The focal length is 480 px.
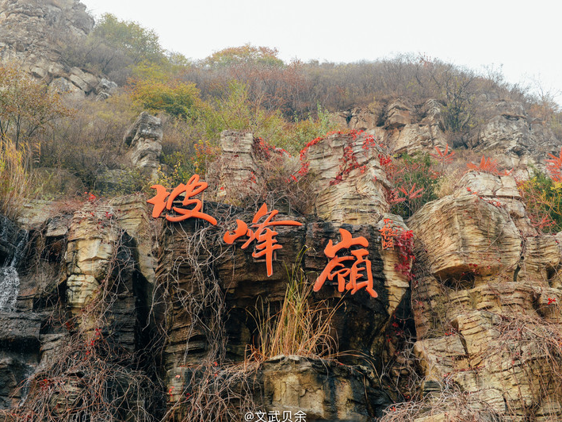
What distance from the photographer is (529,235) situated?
7216mm

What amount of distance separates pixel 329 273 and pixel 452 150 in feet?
36.7

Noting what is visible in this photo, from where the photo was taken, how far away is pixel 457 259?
6.43m

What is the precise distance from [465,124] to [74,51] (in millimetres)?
15644

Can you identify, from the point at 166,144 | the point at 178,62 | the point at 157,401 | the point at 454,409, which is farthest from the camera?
the point at 178,62

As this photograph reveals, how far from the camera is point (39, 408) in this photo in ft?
16.8

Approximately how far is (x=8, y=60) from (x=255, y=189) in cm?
1400

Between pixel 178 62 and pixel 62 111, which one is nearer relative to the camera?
pixel 62 111

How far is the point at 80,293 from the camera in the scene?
615 centimetres

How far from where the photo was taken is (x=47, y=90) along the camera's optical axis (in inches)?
559

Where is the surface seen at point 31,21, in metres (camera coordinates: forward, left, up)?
(20.26, 10.49, 7.98)

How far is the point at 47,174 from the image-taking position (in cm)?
1079

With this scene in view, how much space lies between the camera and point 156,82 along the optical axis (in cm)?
1730

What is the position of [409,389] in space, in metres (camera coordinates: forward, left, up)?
(5.84, -1.54, -2.15)

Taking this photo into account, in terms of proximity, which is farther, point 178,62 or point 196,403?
point 178,62

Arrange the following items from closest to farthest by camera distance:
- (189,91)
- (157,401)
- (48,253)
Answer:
1. (157,401)
2. (48,253)
3. (189,91)

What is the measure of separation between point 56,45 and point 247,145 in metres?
15.1

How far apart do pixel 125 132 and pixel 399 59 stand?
1361 centimetres

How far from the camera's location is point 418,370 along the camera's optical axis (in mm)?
6026

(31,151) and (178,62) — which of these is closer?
(31,151)

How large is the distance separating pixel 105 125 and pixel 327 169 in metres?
8.29

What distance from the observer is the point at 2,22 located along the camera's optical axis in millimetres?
19770

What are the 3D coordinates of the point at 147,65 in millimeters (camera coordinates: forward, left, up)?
(22201, 6116, 6679)
